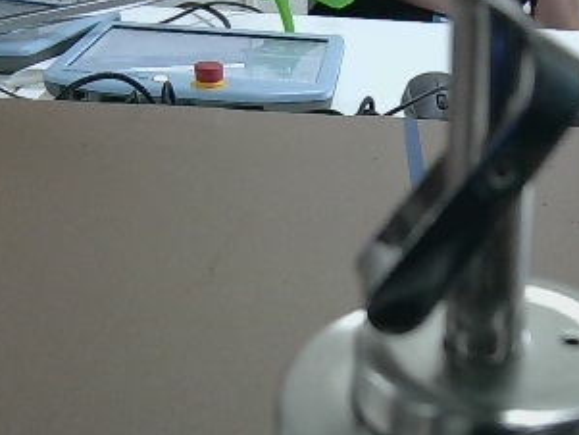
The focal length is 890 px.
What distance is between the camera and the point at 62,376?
14.66 inches

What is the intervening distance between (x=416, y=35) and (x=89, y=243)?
0.84m

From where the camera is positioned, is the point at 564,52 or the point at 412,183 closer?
the point at 564,52

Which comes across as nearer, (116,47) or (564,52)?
(564,52)

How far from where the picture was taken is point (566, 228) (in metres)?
0.50

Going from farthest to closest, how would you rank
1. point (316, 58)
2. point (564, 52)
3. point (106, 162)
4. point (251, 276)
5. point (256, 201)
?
1. point (316, 58)
2. point (106, 162)
3. point (256, 201)
4. point (251, 276)
5. point (564, 52)

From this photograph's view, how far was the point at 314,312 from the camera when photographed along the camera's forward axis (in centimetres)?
41.7

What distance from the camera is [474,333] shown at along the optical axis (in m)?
0.18

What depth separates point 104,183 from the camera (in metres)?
0.54

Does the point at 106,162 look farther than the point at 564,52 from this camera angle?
Yes

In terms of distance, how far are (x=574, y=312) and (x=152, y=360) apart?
8.87 inches

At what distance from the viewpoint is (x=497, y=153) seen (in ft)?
0.55

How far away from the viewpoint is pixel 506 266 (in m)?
0.18

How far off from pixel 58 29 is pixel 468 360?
3.172 feet

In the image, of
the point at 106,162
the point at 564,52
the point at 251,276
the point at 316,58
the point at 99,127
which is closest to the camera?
the point at 564,52

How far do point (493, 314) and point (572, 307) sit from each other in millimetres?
31

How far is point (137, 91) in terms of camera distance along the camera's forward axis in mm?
896

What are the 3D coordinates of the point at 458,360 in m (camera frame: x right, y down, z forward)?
(0.035, 0.030, 0.181)

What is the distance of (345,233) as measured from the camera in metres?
0.49

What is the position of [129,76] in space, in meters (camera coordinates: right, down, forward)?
(-0.160, -0.143, 0.932)

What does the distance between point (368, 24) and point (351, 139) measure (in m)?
0.70

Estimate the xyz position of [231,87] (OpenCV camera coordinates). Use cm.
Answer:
(-5.7, -13.2, 92.2)

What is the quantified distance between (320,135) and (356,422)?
1.458 feet
